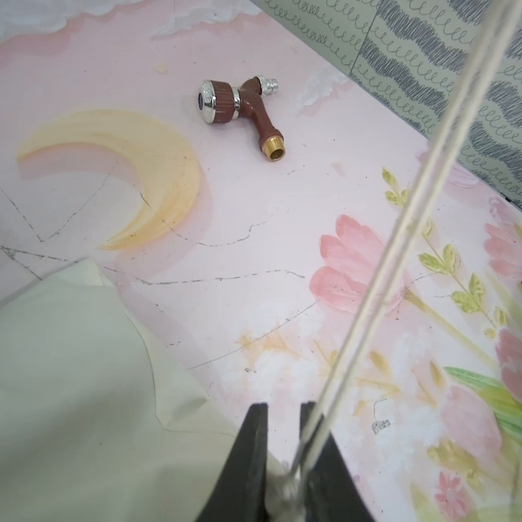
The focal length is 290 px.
Need to align with the brown hose nozzle at [226, 102]: what's my horizontal and vertical correction (centimeters)? Round it.
left 6 and up 8
How much reach is still needed along the approach axis to get level with the brown hose nozzle at [226, 102] (centimeters)? Round it. Number only.
27
